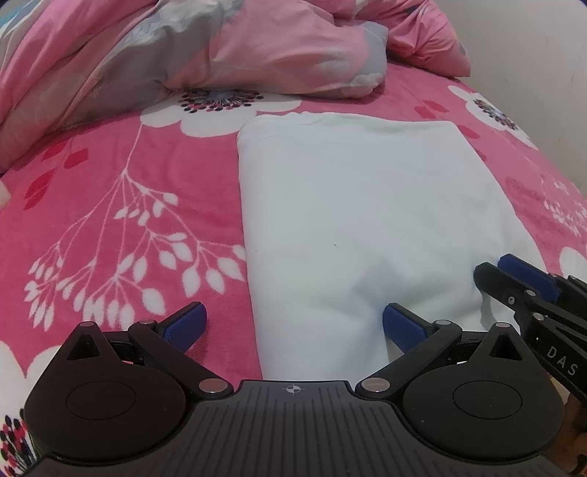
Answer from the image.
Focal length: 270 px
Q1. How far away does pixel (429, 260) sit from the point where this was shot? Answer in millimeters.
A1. ~148 mm.

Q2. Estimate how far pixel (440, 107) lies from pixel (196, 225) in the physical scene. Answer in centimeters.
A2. ~46.7 cm.

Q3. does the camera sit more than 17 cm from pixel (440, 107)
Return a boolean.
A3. True

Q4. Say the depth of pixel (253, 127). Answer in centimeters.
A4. ~23.8 cm.

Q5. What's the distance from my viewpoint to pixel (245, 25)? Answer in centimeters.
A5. ~27.7 cm.

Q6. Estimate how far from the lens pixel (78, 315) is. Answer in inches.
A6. ~5.5 in.

